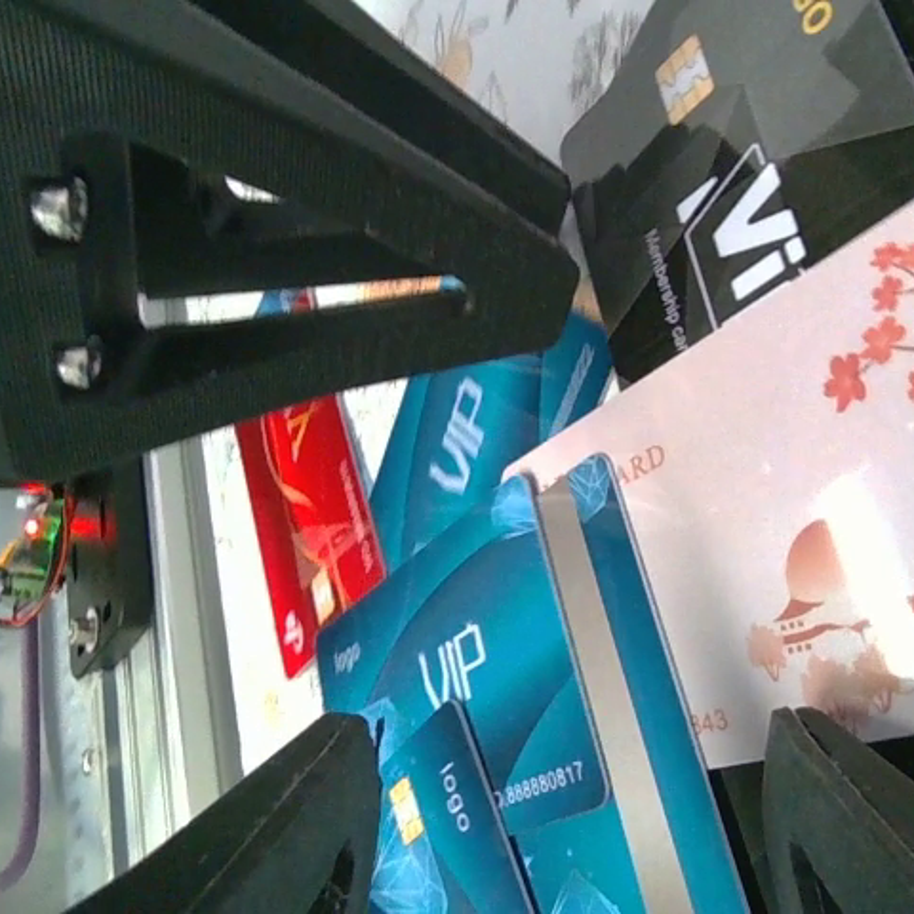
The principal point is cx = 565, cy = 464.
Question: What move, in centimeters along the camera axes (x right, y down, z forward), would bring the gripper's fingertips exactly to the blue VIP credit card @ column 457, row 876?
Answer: (-2.1, 3.8, 4.7)

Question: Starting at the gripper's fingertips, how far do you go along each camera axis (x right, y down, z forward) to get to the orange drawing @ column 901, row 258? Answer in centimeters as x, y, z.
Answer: (3.6, -5.7, -0.5)

